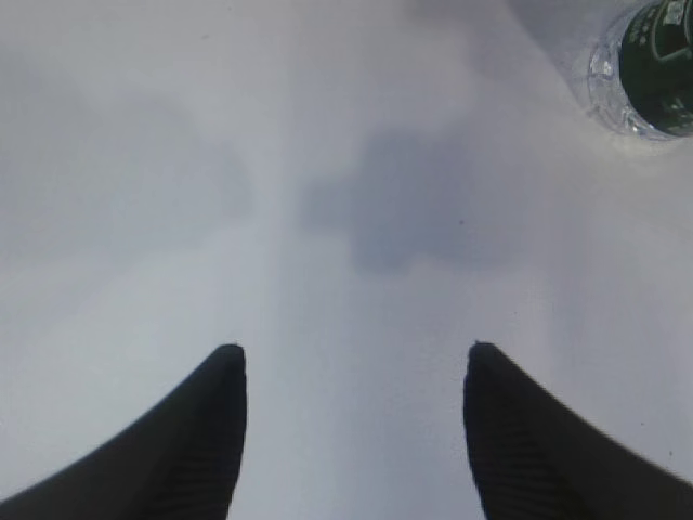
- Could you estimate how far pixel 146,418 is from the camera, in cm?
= 8.6
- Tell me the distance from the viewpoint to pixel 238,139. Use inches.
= 9.1
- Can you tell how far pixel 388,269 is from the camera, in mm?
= 241
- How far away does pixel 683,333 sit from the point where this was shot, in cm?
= 26.2
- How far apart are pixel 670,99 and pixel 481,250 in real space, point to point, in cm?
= 9.4
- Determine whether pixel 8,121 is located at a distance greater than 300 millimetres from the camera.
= no
